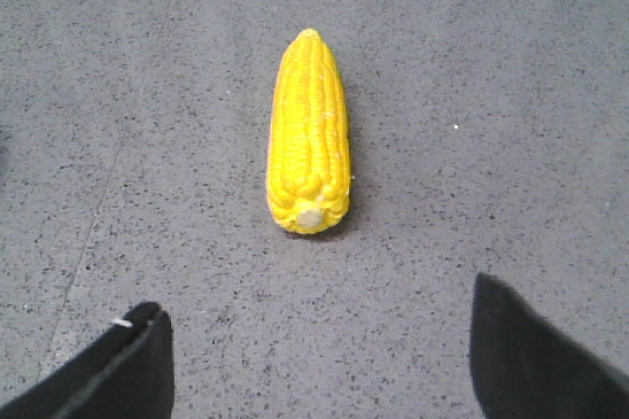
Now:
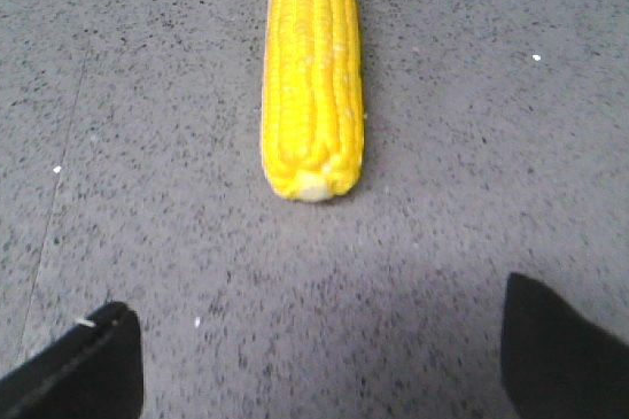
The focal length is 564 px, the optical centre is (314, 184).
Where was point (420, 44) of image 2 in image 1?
[397, 127]
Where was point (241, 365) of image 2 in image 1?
[244, 365]
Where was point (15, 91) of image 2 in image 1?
[64, 158]
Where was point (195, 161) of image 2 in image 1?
[210, 208]
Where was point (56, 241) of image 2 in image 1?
[88, 267]
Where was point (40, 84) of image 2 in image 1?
[85, 154]
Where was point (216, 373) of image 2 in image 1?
[221, 371]
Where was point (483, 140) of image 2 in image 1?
[451, 195]
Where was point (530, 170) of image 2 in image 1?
[492, 217]
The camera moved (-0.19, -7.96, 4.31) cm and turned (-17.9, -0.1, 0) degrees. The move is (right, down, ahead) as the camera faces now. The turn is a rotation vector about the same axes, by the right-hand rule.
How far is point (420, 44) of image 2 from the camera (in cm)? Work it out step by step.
Match in image 1: (397, 127)
Lens distortion: small
Corrected for the turn = (397, 127) rotated by (17.9, 0.1, 0) degrees = (405, -63)
Shift in y = -63 − 44 = -107 px
Pixels from centre = -63 − 184 = -247 px
Depth = (focal length × move down − pixels from centre × move ahead) / shift = (564 × (-7.96) − (-247) × 4.31) / (-107) = (-4489.44 − (-1064.57)) / (-107) = -3424.87 / (-107) = 32.0 cm
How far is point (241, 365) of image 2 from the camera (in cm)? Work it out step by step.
Match in image 1: (244, 365)
Lens distortion: small
Corrected for the turn = (244, 365) rotated by (17.9, 0.1, 0) degrees = (248, 183)
Shift in y = 183 − 365 = -182 px
Pixels from centre = 183 − 184 = -1 px
Depth = (focal length × move down − pixels from centre × move ahead) / shift = (564 × (-7.96) − (-1) × 4.31) / (-182) = (-4489.44 − (-4.31)) / (-182) = -4485.13 / (-182) = 24.6 cm
